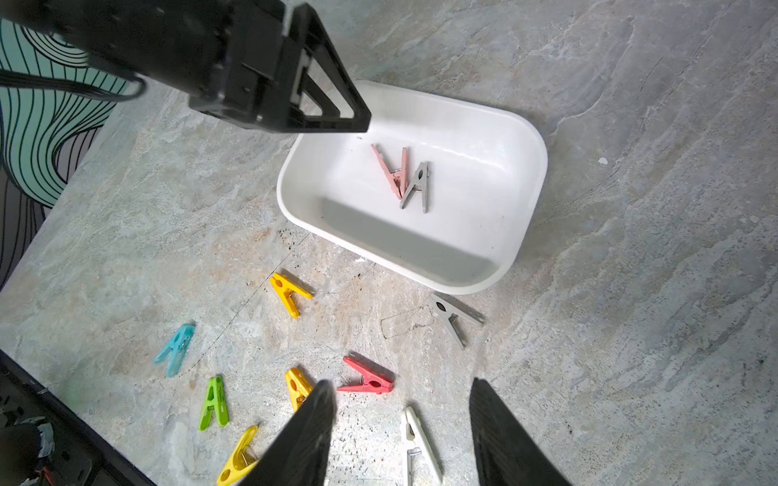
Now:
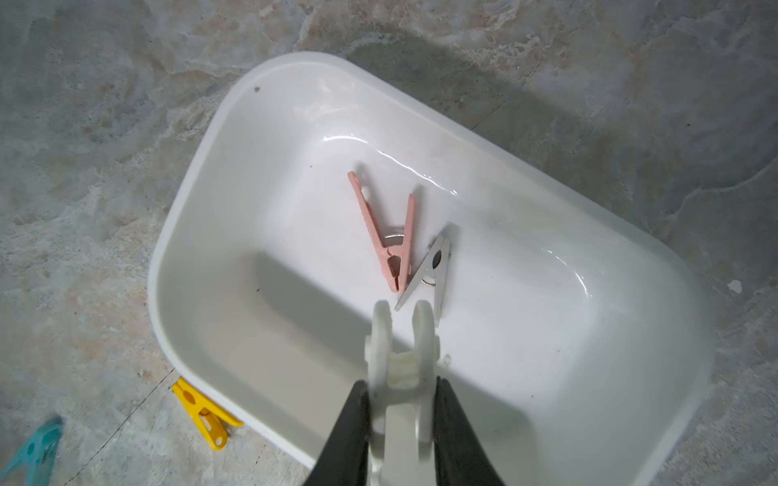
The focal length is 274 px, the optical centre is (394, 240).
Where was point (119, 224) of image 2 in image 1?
[247, 200]
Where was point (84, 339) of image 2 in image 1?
[218, 267]
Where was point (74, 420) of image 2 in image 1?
[203, 322]
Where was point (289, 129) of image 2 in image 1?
hidden
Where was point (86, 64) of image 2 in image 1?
[241, 131]
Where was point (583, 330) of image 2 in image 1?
[515, 198]
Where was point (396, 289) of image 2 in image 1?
[401, 197]
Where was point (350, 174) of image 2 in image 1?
[372, 146]
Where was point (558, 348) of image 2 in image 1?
[504, 215]
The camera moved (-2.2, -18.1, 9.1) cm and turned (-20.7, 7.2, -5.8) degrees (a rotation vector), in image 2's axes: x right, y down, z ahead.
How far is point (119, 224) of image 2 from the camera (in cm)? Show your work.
Same point in image 1: (247, 200)
Lens distortion: small
Without the rotation = (247, 200) rotated by (20.7, -7.2, 5.8) degrees = (183, 57)
Shift in y = 57 − 224 = -167 px
Pixels from centre = 57 − 240 = -183 px
Depth = (focal length × move down − pixels from centre × move ahead) ÷ shift = (274 × (-18.1) − (-183) × 9.1) ÷ (-167) = (-4959.4 − (-1665.3)) ÷ (-167) = -3294.1 ÷ (-167) = 19.7 cm
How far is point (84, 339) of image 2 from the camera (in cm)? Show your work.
Same point in image 1: (218, 267)
Lens distortion: small
Without the rotation = (218, 267) rotated by (20.7, -7.2, 5.8) degrees = (158, 141)
Shift in y = 141 − 339 = -198 px
Pixels from centre = 141 − 240 = -99 px
Depth = (focal length × move down − pixels from centre × move ahead) ÷ shift = (274 × (-18.1) − (-99) × 9.1) ÷ (-198) = (-4959.4 − (-900.9)) ÷ (-198) = -4058.5 ÷ (-198) = 20.5 cm
